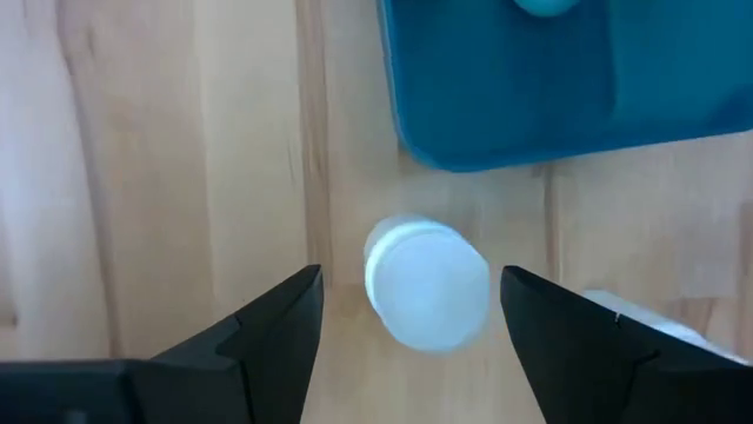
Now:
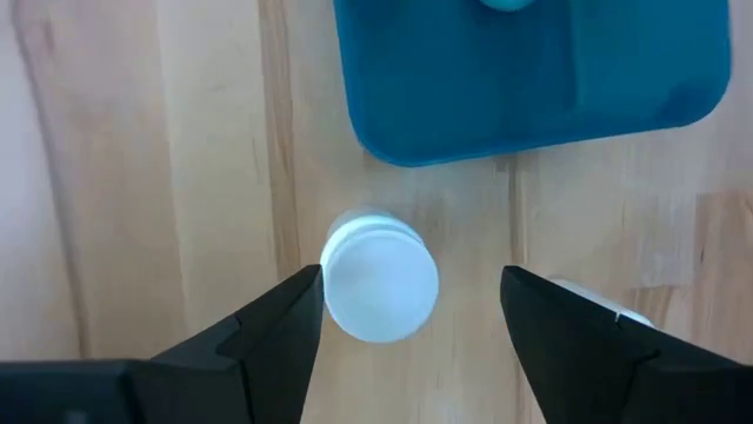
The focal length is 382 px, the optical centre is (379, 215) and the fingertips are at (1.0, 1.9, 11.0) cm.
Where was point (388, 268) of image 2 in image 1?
[438, 275]
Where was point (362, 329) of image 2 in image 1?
[413, 335]
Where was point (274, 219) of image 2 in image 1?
[307, 224]
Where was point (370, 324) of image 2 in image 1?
[421, 330]
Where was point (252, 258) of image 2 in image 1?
[285, 264]
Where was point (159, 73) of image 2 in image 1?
[195, 75]
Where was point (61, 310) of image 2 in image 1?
[95, 311]
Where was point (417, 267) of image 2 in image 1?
[467, 275]
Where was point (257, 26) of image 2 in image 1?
[294, 29]
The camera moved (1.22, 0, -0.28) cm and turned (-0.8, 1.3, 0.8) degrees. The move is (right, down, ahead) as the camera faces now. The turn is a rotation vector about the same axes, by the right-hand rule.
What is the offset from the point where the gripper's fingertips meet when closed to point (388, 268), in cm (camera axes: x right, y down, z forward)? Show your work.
In image 1: (438, 275)
Lens distortion: small
Without the rotation = (438, 275) rotated by (0.8, -1.3, -0.8) degrees = (430, 269)
Shift in x = 430 - 388 = 42 px
Pixels from centre = 430 - 379 = 51 px
Depth = (focal length * move right - pixels from centre * move ahead) / shift = (382 * 1.22 - 51 * (-0.28)) / 42 = (466.04 - (-14.28)) / 42 = 480.32 / 42 = 11.4 cm
Right of the camera = (x - centre x) * depth / focal length = (388 - 379) * 11.4 / 382 = 0.3 cm
Down from the camera = (y - centre y) * depth / focal length = (268 - 215) * 11.4 / 382 = 1.6 cm
From the fingertips = (right, down, depth) - fingertips = (0.3, 1.6, 11.4) - (1.0, 1.9, 11.0) = (-0.7, -0.3, 0.4) cm
Would closing now pinch that exact spot? maybe
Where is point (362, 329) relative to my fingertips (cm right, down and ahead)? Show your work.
In image 1: (413, 335)
Lens distortion: small
Without the rotation = (413, 335) rotated by (0.8, -1.3, -0.8) degrees = (406, 329)
Shift in x = 406 - 362 = 44 px
Pixels from centre = 406 - 379 = 27 px
Depth = (focal length * move right - pixels from centre * move ahead) / shift = (382 * 1.22 - 27 * (-0.28)) / 44 = (466.04 - (-7.56)) / 44 = 473.6 / 44 = 10.8 cm
Right of the camera = (x - centre x) * depth / focal length = (362 - 379) * 10.8 / 382 = -0.5 cm
Down from the camera = (y - centre y) * depth / focal length = (329 - 215) * 10.8 / 382 = 3.2 cm
From the fingertips = (right, down, depth) - fingertips = (-0.5, 3.2, 10.8) - (1.0, 1.9, 11.0) = (-1.5, 1.3, -0.2) cm
Would closing now pinch that exact spot? maybe
